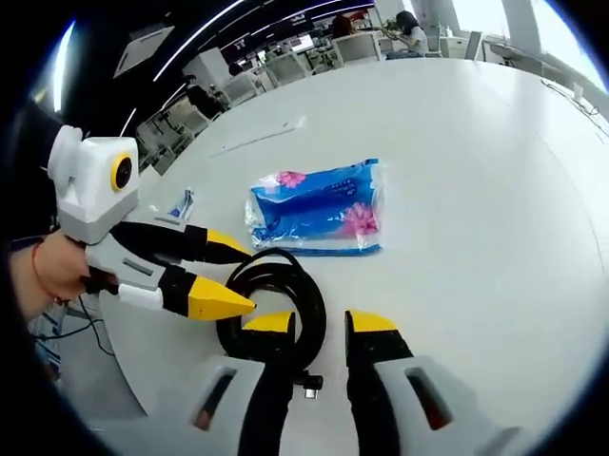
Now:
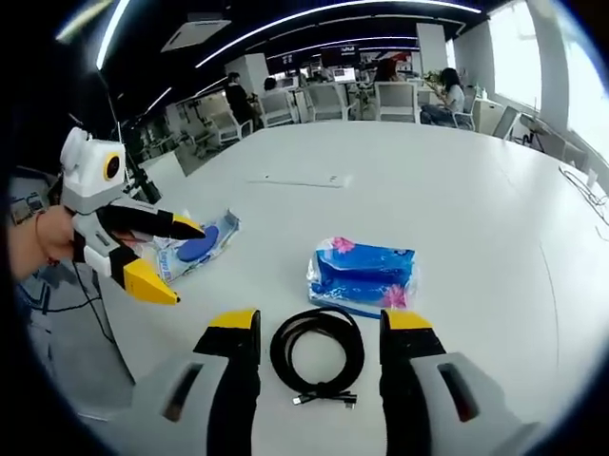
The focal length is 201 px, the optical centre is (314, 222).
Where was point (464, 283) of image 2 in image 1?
[462, 188]
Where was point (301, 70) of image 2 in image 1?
[259, 53]
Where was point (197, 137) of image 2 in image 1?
[173, 145]
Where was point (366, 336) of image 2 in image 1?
[330, 285]
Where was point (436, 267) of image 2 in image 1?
[416, 175]
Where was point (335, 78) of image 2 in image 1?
[293, 49]
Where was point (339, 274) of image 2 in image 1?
[284, 209]
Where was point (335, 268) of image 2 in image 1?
[275, 201]
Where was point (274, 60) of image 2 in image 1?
[227, 49]
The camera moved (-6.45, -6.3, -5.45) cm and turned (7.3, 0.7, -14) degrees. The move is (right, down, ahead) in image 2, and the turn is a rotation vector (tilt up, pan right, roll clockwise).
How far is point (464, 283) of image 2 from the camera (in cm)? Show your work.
Same point in image 1: (462, 188)
Lens distortion: too large to triangulate
Estimated depth: about 21.2 cm
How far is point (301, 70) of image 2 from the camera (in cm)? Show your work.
Same point in image 1: (259, 53)
Lens distortion: too large to triangulate
Estimated depth: about 289.0 cm
